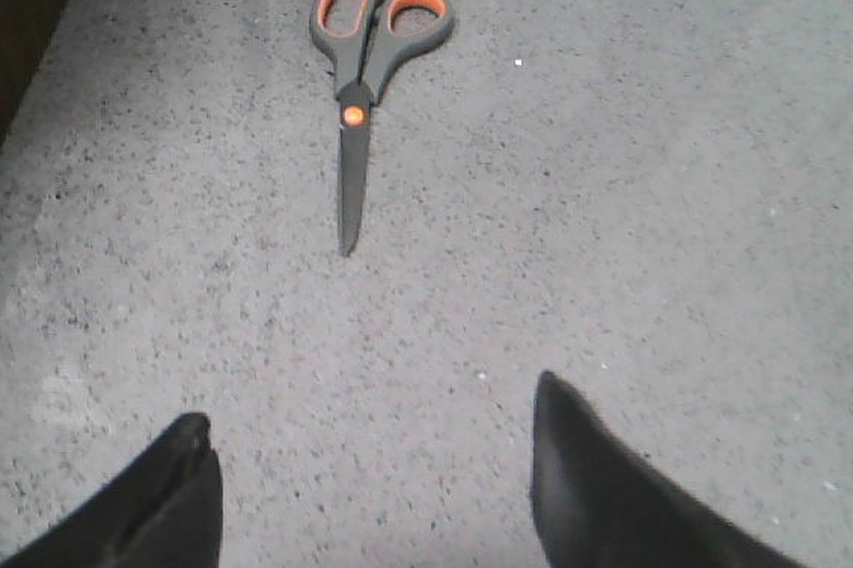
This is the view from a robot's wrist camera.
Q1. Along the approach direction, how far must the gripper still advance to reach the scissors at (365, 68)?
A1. About 30.8 cm

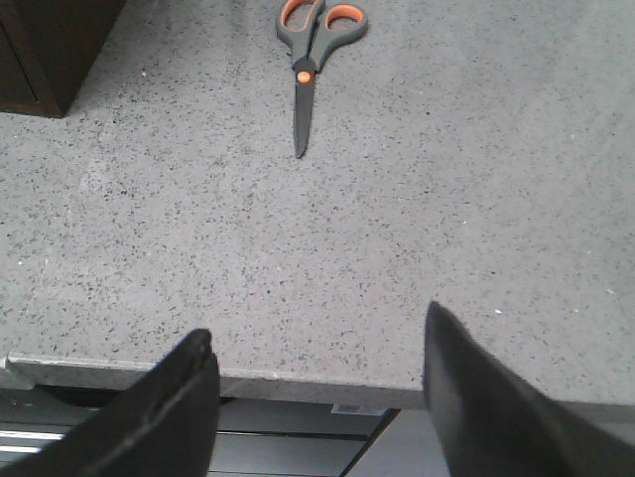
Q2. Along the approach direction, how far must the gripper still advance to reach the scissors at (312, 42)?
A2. About 35.0 cm

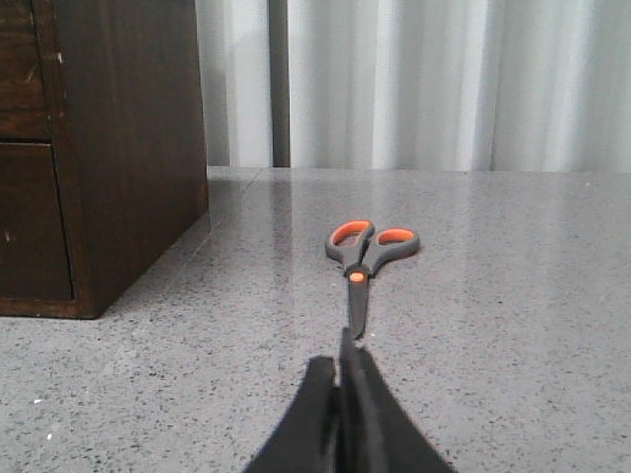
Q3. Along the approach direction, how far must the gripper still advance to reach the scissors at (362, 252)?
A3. About 35.5 cm

